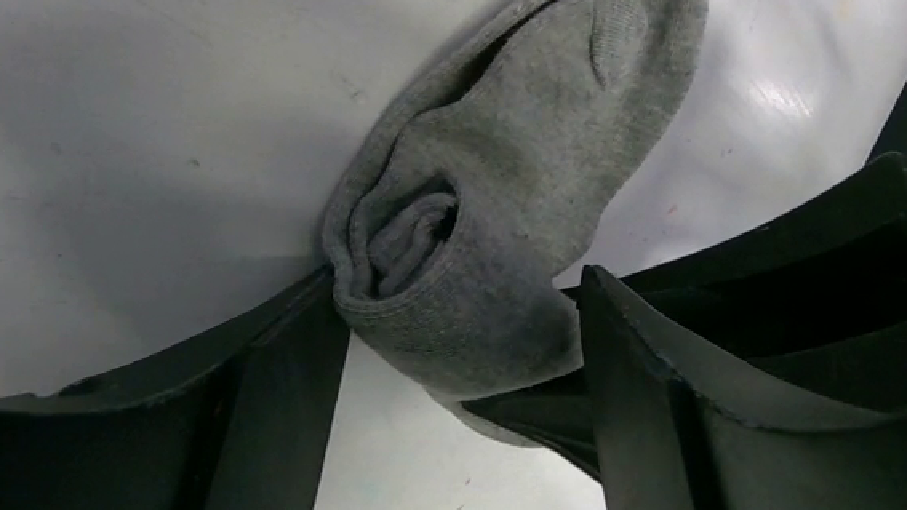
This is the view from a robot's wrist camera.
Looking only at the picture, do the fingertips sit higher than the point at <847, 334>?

yes

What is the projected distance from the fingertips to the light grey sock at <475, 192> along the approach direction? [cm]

1.7 centimetres

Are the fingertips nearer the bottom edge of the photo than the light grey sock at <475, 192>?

yes

